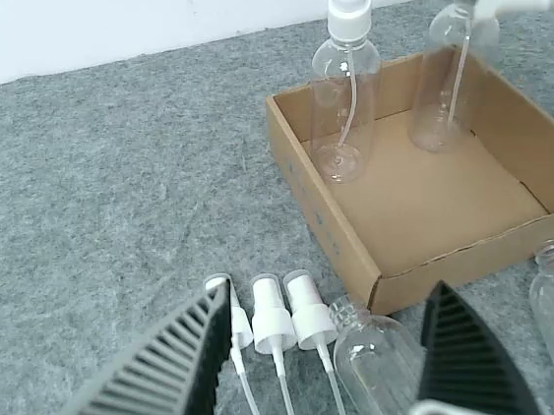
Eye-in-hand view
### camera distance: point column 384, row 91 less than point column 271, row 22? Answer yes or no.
Yes

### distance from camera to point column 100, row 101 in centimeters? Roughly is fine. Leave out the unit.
43

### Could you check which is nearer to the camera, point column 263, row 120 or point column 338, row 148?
point column 338, row 148

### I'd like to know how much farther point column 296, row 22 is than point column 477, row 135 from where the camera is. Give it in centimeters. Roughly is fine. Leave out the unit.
14

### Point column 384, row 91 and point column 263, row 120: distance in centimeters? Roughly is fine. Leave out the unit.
11

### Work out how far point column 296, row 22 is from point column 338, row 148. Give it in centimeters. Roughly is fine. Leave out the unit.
25

